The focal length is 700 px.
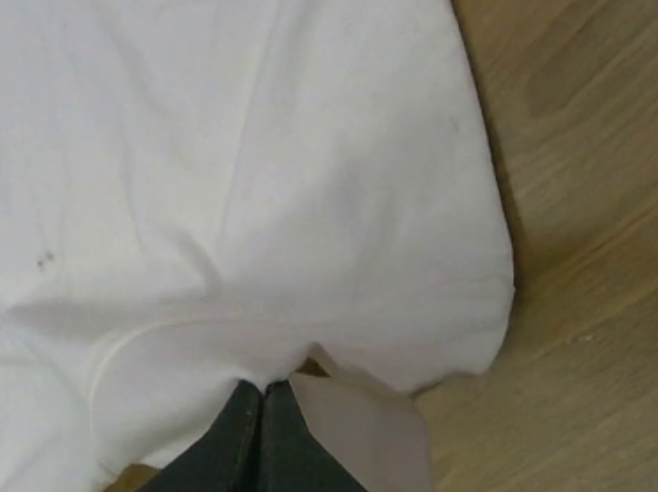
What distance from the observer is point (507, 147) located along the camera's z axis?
223 mm

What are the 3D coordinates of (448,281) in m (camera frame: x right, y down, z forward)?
(0.040, 0.012, 0.238)

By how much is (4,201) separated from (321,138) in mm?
210

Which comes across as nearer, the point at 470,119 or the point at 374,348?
the point at 470,119

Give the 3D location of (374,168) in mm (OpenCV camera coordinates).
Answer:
(16, -27, 246)

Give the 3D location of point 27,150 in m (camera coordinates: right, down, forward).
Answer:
(-0.155, -0.049, 0.352)

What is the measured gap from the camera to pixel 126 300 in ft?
1.06

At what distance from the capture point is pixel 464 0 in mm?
223

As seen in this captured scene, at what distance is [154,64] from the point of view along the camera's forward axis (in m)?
0.29

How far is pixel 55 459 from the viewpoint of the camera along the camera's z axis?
38.7 centimetres

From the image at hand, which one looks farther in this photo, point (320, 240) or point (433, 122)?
point (320, 240)

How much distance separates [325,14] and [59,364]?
0.759 feet

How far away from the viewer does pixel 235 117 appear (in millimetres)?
275

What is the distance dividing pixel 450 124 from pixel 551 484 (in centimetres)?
12.5

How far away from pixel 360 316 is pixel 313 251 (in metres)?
0.03

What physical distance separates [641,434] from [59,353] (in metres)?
0.28

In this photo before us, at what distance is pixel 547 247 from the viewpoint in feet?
0.72

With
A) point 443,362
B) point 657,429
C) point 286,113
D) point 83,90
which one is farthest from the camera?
point 83,90

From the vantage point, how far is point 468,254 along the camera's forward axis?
0.23 m

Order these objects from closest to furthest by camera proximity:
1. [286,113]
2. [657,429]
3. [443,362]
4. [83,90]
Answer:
[657,429]
[443,362]
[286,113]
[83,90]

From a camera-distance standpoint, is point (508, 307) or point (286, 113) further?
point (286, 113)

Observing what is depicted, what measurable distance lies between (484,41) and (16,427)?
1.144ft

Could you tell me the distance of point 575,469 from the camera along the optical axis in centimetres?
22.6
